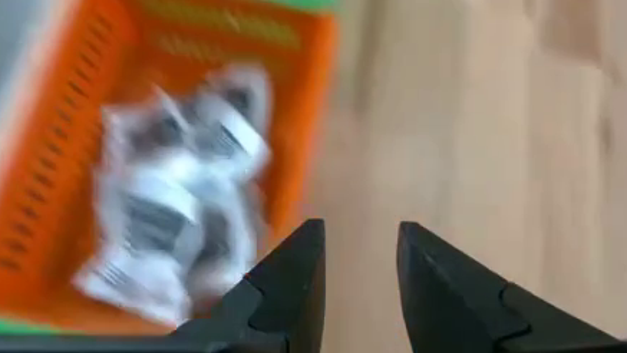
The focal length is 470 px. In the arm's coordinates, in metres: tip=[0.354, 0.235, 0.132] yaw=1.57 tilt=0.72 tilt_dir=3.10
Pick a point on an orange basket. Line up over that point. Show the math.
Orange basket: pixel (155, 29)
Spot straight below the gripper: (342, 298)
Error right in the picture ≈ -0.094 m
Error up in the picture ≈ 0.127 m
Picture right, in the arm's axes = (cos(yaw), sin(yaw)) = (cos(1.57), sin(1.57)) = (0.001, 1.000)
Picture up, in the arm's axes = (-sin(yaw), cos(yaw)) = (-1.000, 0.001)
Move = error right * picture right + error up * picture up = -0.094 * (0.001, 1.000) + 0.127 * (-1.000, 0.001) = (-0.127, -0.094) m
Target = tip + move = (0.354, 0.235) + (-0.127, -0.094) = (0.227, 0.141) m
Distance to move = sqrt((-0.127)^2 + (-0.094)^2) = 0.158 m
Lined up already (within 0.02 m)? 0.158 >= 0.02, so no
